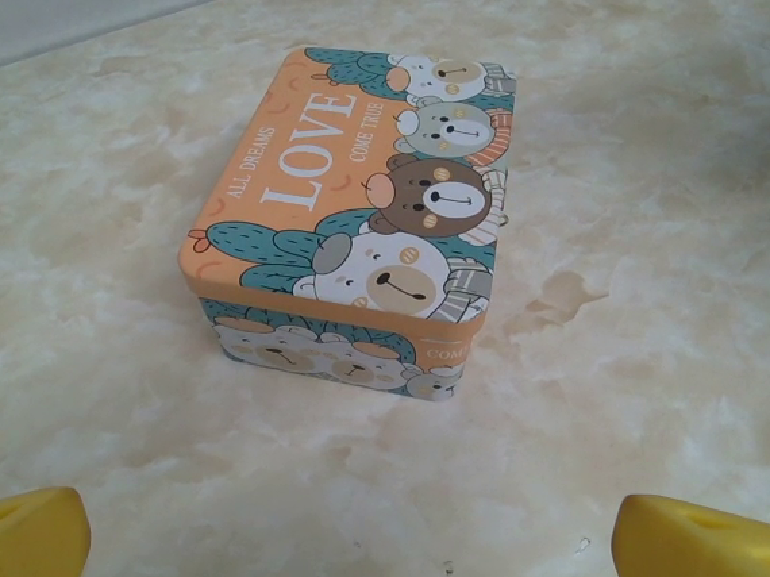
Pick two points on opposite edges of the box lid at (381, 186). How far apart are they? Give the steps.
Physical size ~ 12.7 cm
Edges: (231, 160), (503, 207)
Apparent size = sqrt((503 - 231)**2 + (207 - 160)**2) = 276 px
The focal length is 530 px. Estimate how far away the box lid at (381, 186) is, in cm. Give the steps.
Depth = focal length * physical size / apparent size = 530 * 12.7 / 276 = 24.4 cm
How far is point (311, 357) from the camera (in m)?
0.251
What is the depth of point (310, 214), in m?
0.231
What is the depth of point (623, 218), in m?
0.318
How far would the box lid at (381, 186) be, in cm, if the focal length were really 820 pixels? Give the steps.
Depth = focal length * physical size / apparent size = 820 * 12.7 / 276 = 37.7 cm
